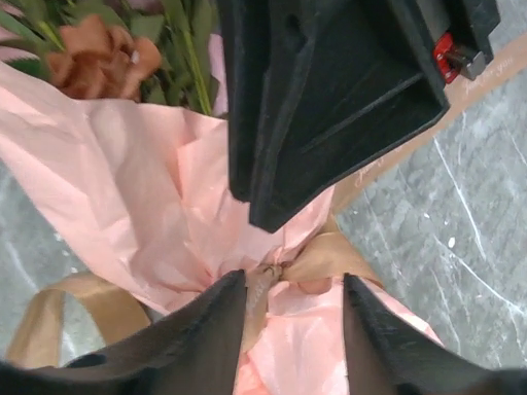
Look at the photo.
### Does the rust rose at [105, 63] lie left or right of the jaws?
That's left.

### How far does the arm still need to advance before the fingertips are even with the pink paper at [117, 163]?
I'd say 7.9cm.

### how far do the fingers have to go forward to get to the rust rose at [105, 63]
It's 10.0cm.

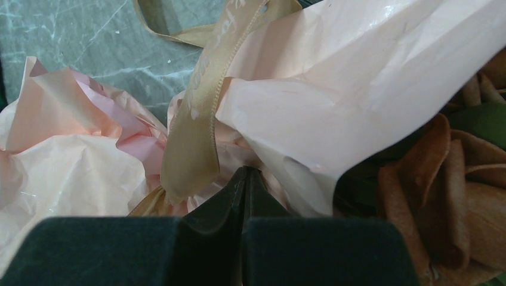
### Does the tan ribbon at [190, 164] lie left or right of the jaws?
That's left.

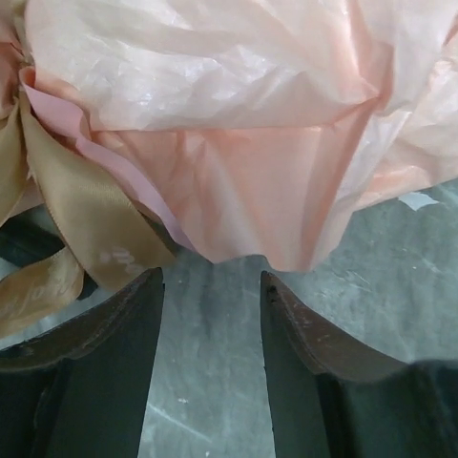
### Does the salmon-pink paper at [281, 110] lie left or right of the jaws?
That's right.

